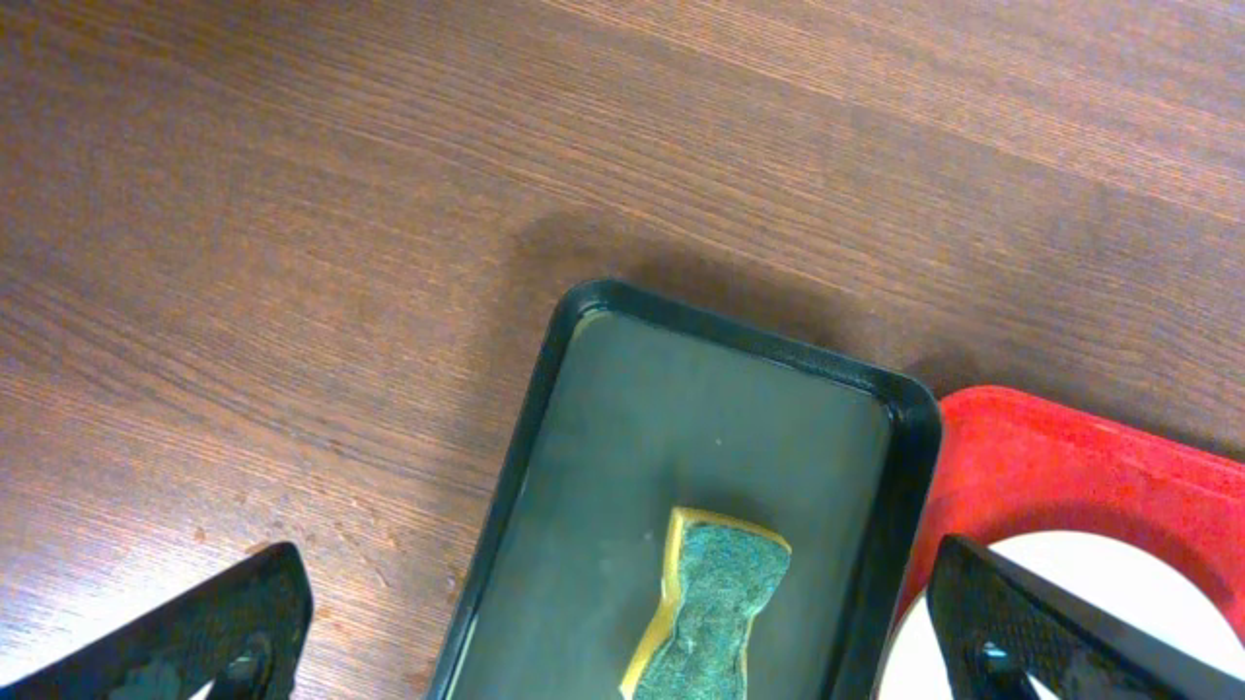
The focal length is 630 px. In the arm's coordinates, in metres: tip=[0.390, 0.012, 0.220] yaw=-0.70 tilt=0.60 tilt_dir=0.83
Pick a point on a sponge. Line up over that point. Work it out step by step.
Sponge: pixel (728, 557)
Going straight down, the gripper lands at: (606, 482)
Gap right in the image ≈ 0.057 m
Gap up in the image ≈ -0.032 m
Image right, in the arm's axes = (cos(yaw), sin(yaw)) = (cos(-0.70), sin(-0.70)) = (0.765, -0.644)
Image up, in the arm's axes = (-sin(yaw), cos(yaw)) = (0.644, 0.765)
Move = gap right × image right + gap up × image up = 0.057 × (0.765, -0.644) + (-0.032) × (0.644, 0.765) = (0.023, -0.061) m
Goal = tip + move = (0.390, 0.012) + (0.023, -0.061) = (0.413, -0.049) m
Distance to move = √(0.023² + (-0.061)²) = 0.065 m
Lined up before the move (within 0.02 m)? 0.065 ≥ 0.02, so no
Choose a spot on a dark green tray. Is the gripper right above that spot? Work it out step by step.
Dark green tray: pixel (693, 411)
Going straight down, the gripper lands at: (606, 482)
Gap right in the image ≈ 0.044 m
Gap up in the image ≈ 0.037 m
Image right, in the arm's axes = (cos(yaw), sin(yaw)) = (cos(-0.70), sin(-0.70)) = (0.765, -0.644)
Image up, in the arm's axes = (-sin(yaw), cos(yaw)) = (0.644, 0.765)
Move = gap right × image right + gap up × image up = 0.044 × (0.765, -0.644) + 0.037 × (0.644, 0.765) = (0.057, 0.000) m
Goal = tip + move = (0.390, 0.012) + (0.057, 0.000) = (0.447, 0.012) m
Distance to move = √(0.057² + 0.000²) = 0.057 m
Lined up (within 0.02 m)? 0.057 ≥ 0.02, so no
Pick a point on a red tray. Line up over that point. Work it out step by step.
Red tray: pixel (1047, 467)
Going straight down, the gripper lands at: (606, 482)
Gap right in the image ≈ 0.232 m
Gap up in the image ≈ 0.010 m
Image right, in the arm's axes = (cos(yaw), sin(yaw)) = (cos(-0.70), sin(-0.70)) = (0.765, -0.644)
Image up, in the arm's axes = (-sin(yaw), cos(yaw)) = (0.644, 0.765)
Move = gap right × image right + gap up × image up = 0.232 × (0.765, -0.644) + 0.010 × (0.644, 0.765) = (0.184, -0.142) m
Goal = tip + move = (0.390, 0.012) + (0.184, -0.142) = (0.574, -0.130) m
Distance to move = √(0.184² + (-0.142)²) = 0.232 m
Lined up before the move (within 0.02 m)? 0.232 ≥ 0.02, so no
